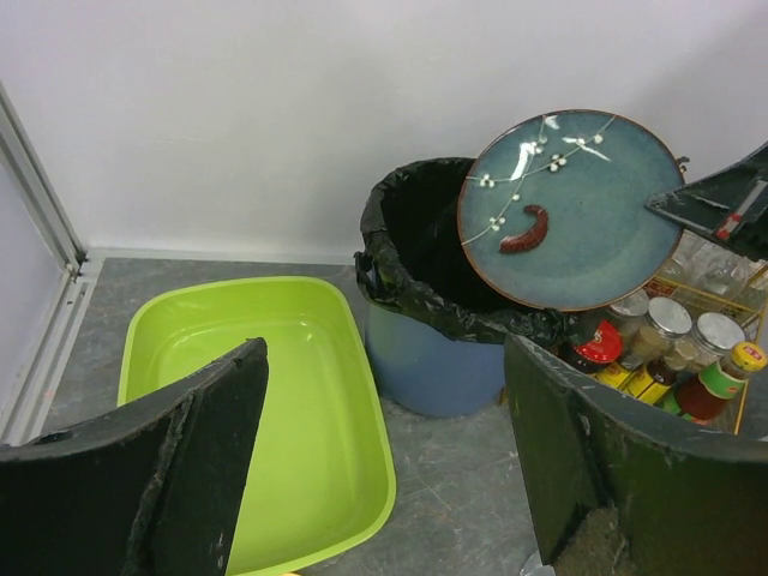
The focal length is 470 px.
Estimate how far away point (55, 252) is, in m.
0.712
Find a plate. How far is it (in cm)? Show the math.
Location: (591, 167)
Endpoints: (459, 205), (652, 213)
Span in pixels = sqrt((652 - 459)^2 + (213 - 205)^2) = 193 px
True span ≈ 18.4 cm
Depth = focal length * true span / span in pixels = 470 * 18.4 / 193 = 44.8 cm
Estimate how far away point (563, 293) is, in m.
0.441
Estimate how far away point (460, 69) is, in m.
0.591
